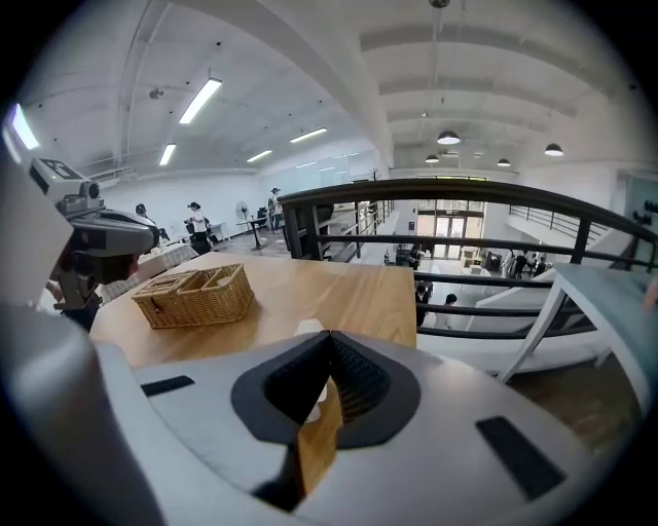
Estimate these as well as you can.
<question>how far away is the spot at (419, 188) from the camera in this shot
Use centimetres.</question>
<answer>roughly 49.8 centimetres</answer>
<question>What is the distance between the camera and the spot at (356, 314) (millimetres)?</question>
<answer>roughly 281 millimetres</answer>
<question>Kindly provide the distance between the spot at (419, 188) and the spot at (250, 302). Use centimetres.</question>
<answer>roughly 66.1 centimetres</answer>
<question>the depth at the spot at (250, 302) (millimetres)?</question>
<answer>roughly 351 millimetres</answer>
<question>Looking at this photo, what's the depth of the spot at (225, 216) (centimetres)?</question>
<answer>roughly 506.7 centimetres</answer>
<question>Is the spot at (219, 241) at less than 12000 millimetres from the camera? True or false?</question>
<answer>true</answer>
